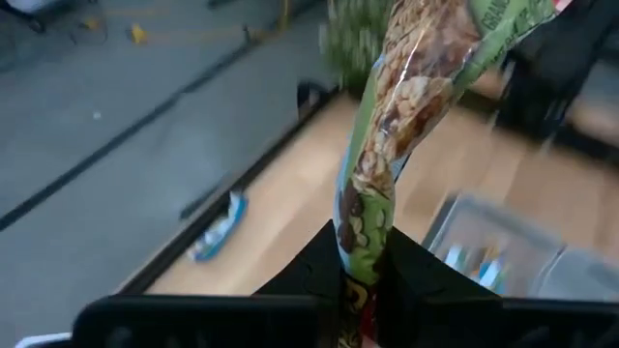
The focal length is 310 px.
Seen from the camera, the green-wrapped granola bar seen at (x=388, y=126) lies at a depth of 75 millimeters.
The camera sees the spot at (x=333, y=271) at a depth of 68 millimeters.
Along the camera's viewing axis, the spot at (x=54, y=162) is 1643 millimeters out.
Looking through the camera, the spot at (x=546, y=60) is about 548 millimeters away.
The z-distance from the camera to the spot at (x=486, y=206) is 544 millimeters.
